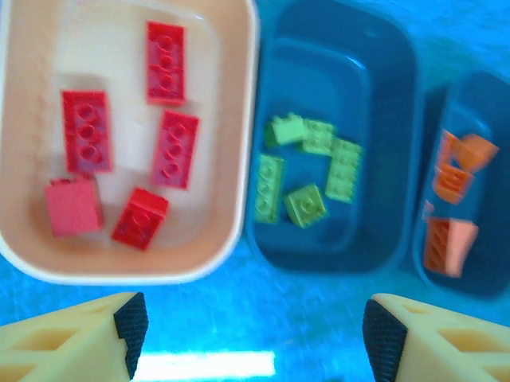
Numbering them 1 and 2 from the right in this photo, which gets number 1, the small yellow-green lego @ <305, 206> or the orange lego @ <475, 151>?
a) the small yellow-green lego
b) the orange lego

b)

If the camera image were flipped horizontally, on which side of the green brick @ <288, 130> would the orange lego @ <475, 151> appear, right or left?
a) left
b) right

a)

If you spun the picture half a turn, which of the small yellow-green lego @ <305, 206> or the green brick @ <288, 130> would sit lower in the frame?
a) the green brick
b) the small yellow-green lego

a)

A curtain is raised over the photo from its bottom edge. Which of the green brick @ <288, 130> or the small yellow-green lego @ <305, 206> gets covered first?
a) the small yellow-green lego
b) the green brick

a)

